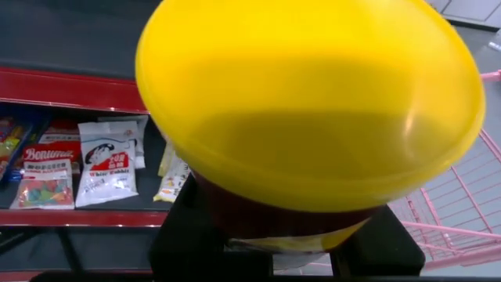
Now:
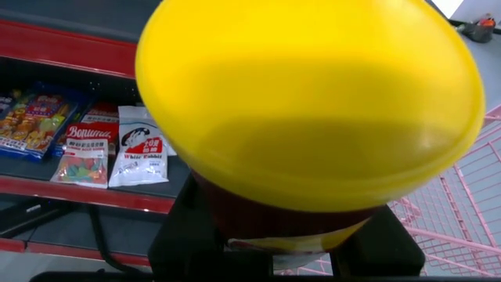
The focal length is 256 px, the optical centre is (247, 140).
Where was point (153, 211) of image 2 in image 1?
[128, 226]
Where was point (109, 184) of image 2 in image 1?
[76, 204]
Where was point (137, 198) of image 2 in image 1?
[109, 215]
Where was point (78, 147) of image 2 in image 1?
[38, 170]
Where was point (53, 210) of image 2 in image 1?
[16, 235]
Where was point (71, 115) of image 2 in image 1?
[26, 137]
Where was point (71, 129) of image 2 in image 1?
[28, 152]
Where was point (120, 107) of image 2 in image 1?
[80, 125]
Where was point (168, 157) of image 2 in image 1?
[136, 170]
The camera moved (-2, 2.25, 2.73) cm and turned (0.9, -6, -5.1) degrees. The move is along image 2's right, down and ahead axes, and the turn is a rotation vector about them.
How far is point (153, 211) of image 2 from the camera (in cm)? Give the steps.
Match in image 1: (128, 226)
Lens distortion: small
Corrected for the turn = (128, 226) rotated by (-0.9, 6, 5.1) degrees = (152, 217)
Shift in y = 217 - 211 = 6 px, too small to triangulate
Depth ≈ 62.5 cm
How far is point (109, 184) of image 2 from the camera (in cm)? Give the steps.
Match in image 1: (76, 204)
Lens distortion: small
Corrected for the turn = (76, 204) rotated by (-0.9, 6, 5.1) degrees = (107, 191)
Shift in y = 191 - 184 = 7 px, too small to triangulate
Depth ≈ 61.1 cm
